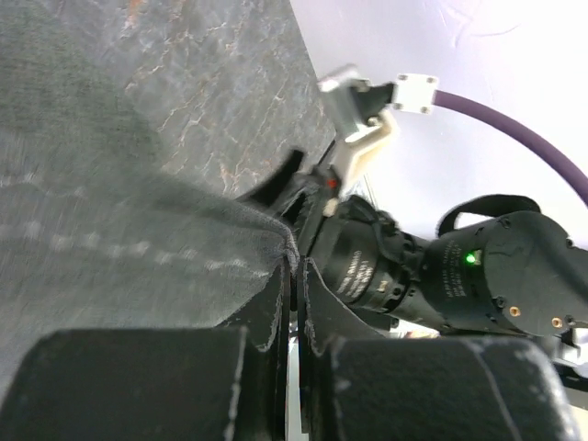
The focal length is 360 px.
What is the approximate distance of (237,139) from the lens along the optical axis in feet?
1.310

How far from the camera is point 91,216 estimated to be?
0.858 ft

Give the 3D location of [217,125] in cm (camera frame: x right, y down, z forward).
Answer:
(-8.5, -10.0, 37.3)

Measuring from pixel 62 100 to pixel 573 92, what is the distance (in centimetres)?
54.3

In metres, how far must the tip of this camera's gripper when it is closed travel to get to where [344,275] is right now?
0.065

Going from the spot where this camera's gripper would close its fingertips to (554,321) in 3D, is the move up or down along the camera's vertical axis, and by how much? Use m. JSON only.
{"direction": "down", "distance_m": 0.024}

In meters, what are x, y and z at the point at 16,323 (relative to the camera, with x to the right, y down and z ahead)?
(-0.182, 0.066, 0.229)

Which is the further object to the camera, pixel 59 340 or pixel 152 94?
pixel 152 94

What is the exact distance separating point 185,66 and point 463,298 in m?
0.309

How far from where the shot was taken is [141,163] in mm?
303

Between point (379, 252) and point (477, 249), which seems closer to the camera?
point (477, 249)

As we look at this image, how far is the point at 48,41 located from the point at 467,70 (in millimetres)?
470

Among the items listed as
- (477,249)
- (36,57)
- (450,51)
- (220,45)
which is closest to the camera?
(477,249)

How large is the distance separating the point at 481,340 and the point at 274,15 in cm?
49.3

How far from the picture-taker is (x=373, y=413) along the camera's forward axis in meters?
0.029

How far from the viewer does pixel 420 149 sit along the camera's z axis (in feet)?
1.987

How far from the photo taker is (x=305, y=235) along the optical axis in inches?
6.81

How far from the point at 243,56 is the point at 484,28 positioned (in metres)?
0.297

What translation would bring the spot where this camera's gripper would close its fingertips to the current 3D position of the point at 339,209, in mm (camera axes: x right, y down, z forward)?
(23, -25, 38)

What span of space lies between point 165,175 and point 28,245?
0.121 meters

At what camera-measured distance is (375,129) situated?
19.0cm

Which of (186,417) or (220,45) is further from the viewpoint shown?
(220,45)

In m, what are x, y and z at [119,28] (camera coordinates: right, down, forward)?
(-0.142, -0.154, 0.283)

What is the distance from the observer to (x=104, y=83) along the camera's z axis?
27.4 centimetres

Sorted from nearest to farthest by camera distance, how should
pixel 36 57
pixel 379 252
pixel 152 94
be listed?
pixel 379 252, pixel 36 57, pixel 152 94

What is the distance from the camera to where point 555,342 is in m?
0.225

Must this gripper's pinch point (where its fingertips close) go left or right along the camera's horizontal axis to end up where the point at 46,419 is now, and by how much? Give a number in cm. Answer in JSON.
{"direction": "left", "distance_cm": 1.9}
